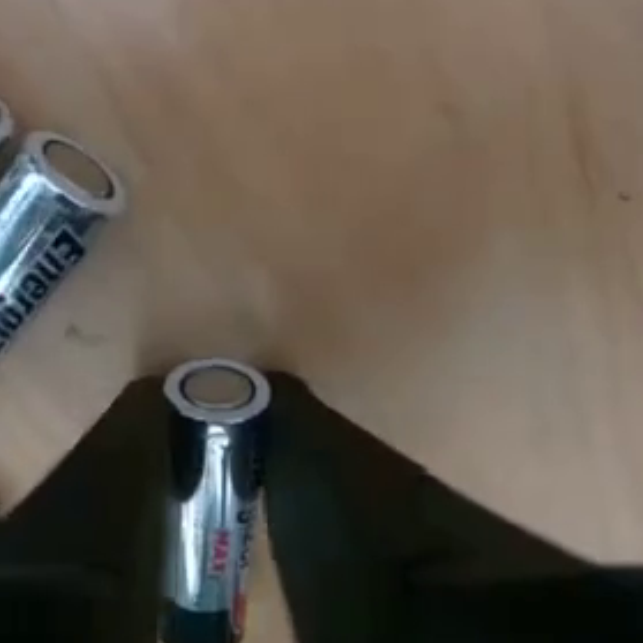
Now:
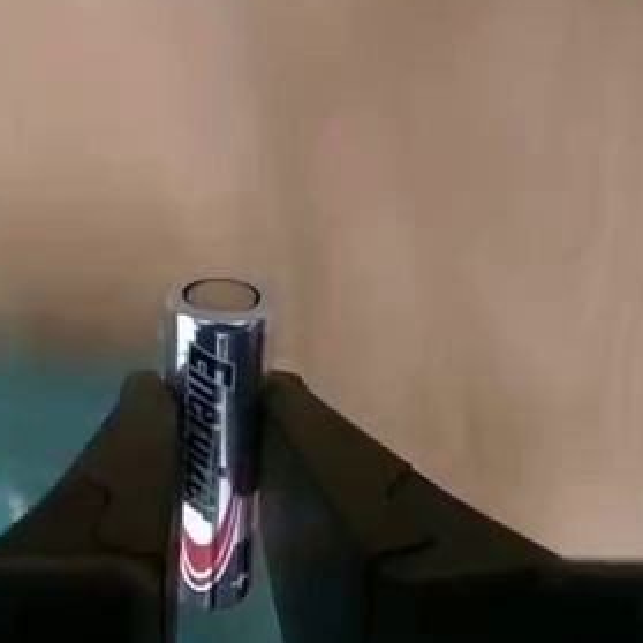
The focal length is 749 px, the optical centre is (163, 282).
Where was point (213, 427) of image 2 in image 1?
moved
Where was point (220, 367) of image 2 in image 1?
moved
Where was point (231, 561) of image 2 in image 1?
moved
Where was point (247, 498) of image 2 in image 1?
on the gripper
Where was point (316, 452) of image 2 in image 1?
on the gripper
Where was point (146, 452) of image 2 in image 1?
on the gripper
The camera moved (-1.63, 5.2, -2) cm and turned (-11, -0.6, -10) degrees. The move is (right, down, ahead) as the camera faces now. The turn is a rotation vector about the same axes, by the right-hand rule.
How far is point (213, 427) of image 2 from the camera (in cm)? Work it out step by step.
Match in image 1: it moved, so can't triangulate
Estimated depth ≈ 9.3 cm
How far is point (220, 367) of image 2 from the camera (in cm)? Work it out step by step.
Match in image 1: it moved, so can't triangulate
Estimated depth ≈ 9.1 cm
